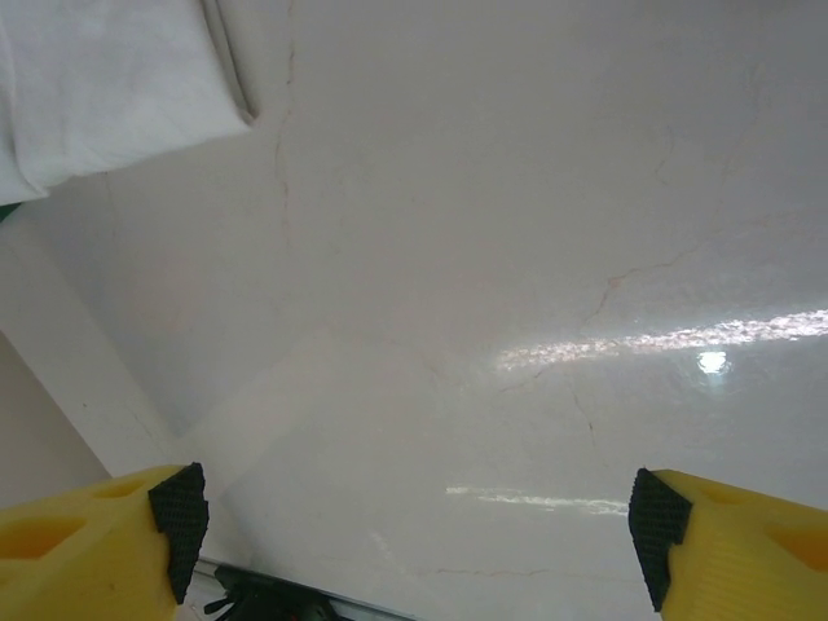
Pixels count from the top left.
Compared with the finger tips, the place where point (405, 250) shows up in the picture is higher.
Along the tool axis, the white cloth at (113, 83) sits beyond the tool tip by 24.3 centimeters.
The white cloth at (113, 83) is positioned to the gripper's left.
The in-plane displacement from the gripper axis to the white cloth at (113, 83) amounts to 17.4 centimeters left and 5.9 centimeters up.
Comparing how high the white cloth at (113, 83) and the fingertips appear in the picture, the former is higher.
